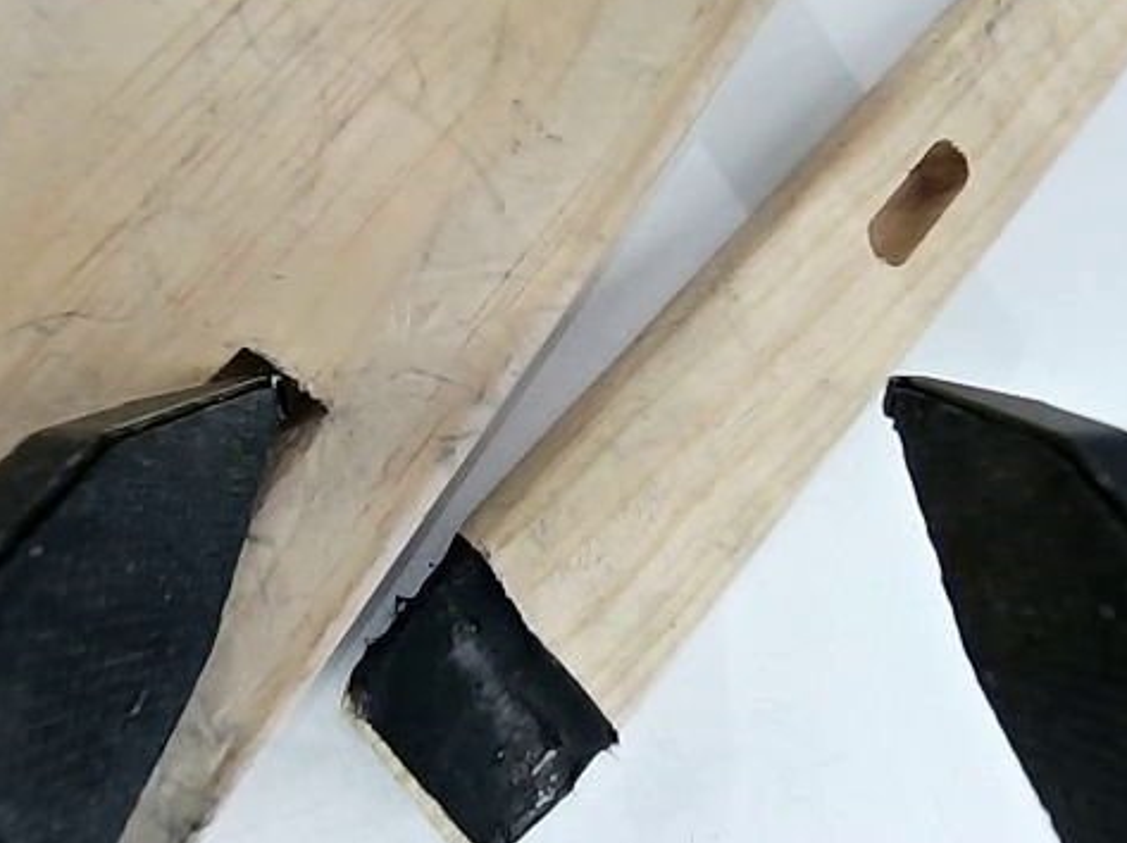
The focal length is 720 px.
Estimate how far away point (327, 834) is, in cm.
11.3
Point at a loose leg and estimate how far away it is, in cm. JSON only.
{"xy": [839, 313], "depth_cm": 12.9}
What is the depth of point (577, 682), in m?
0.11
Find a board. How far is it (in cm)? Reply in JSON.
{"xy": [151, 25], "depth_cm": 10.0}
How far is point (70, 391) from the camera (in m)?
0.10
